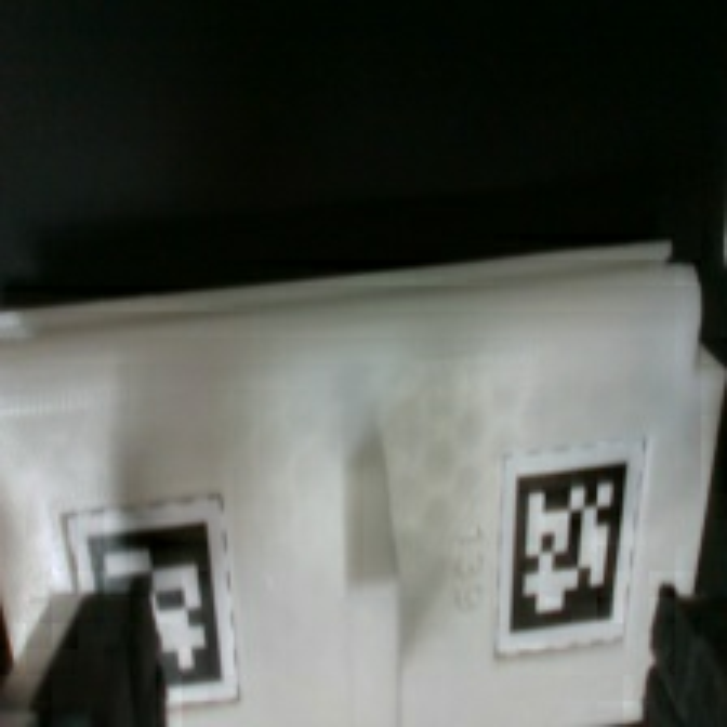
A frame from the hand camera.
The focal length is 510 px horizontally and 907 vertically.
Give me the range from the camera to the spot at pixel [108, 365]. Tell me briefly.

7.9 cm.

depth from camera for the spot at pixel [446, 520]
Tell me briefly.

Its depth is about 8.9 cm.

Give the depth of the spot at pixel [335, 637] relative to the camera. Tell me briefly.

Around 9.3 cm.

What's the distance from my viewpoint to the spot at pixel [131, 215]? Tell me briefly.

About 8.7 cm.

